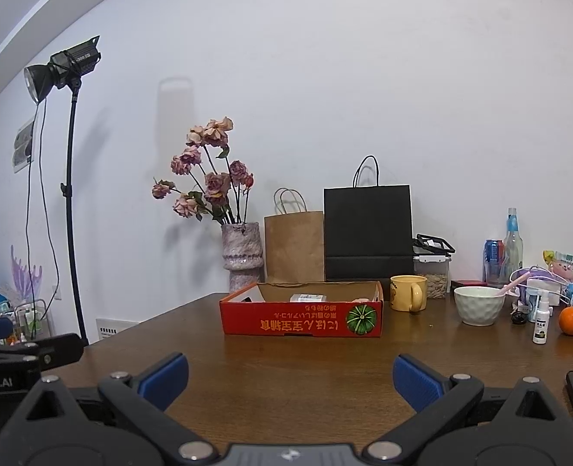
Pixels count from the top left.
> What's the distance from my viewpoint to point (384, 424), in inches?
around 11.4 in
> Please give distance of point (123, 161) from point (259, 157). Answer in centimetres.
around 68.1 cm
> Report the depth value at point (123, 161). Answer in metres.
around 1.316 m
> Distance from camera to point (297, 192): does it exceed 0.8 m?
yes
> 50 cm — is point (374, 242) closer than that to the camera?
no
